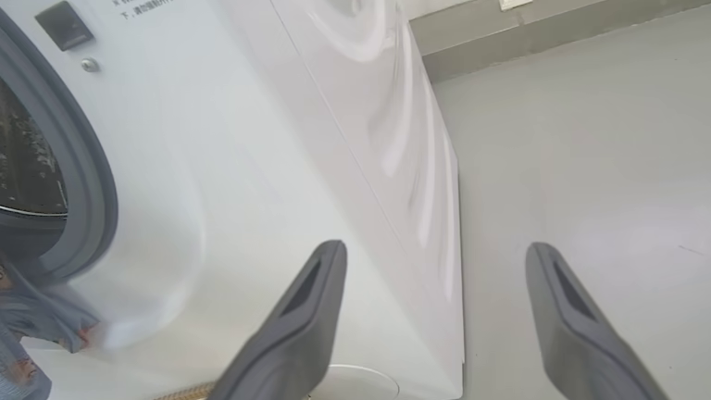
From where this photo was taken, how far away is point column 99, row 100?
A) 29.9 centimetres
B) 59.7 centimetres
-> A) 29.9 centimetres
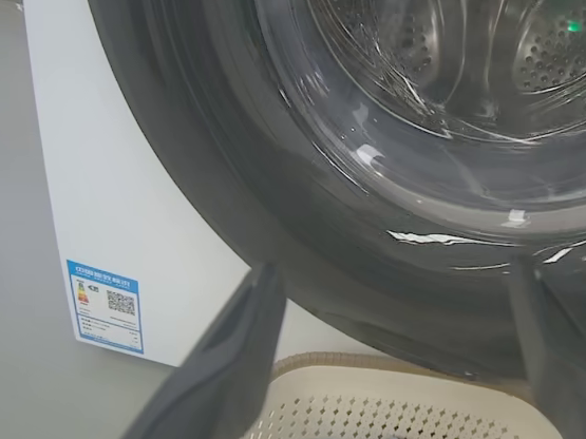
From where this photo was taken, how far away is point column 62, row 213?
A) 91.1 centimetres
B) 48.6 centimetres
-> B) 48.6 centimetres
